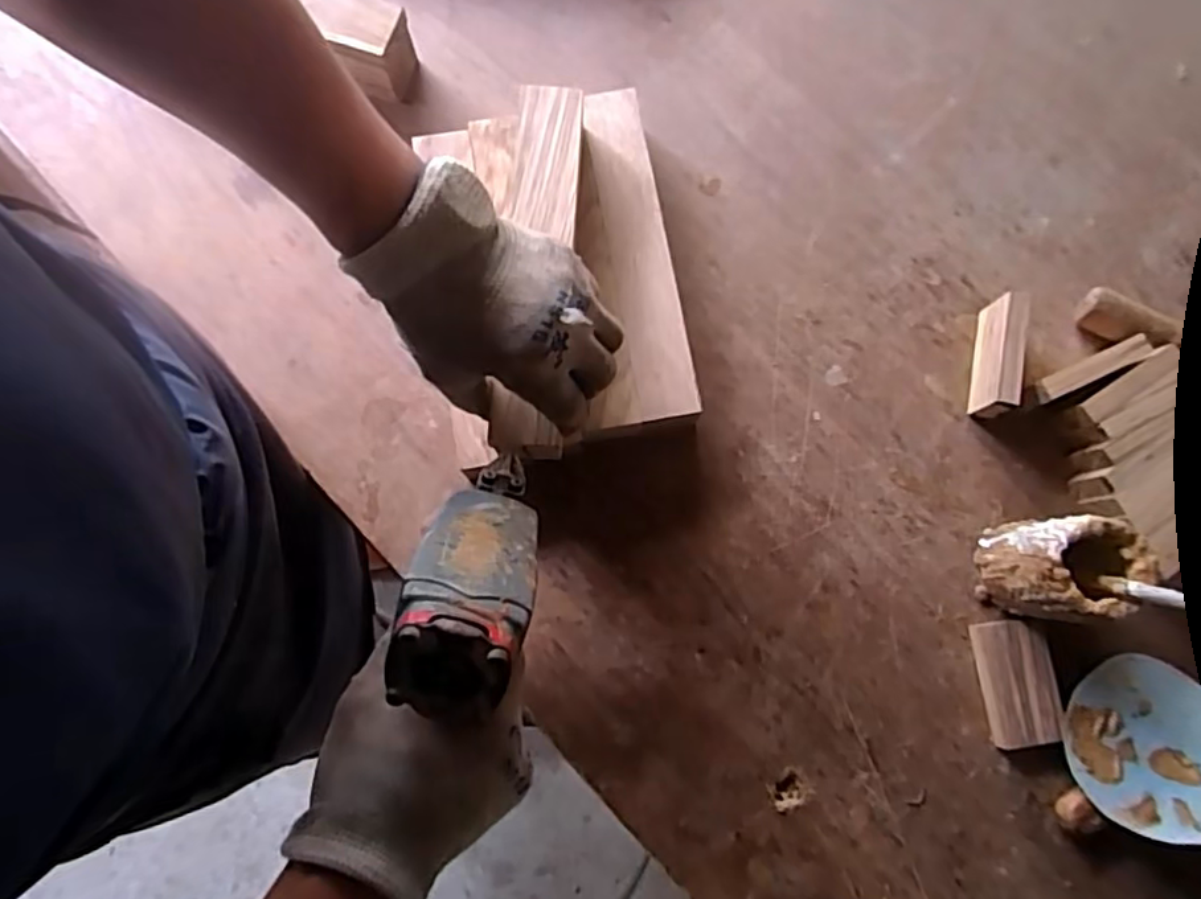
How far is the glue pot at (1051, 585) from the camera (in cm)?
50.3
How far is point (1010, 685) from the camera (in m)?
0.52
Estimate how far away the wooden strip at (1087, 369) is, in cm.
52.9
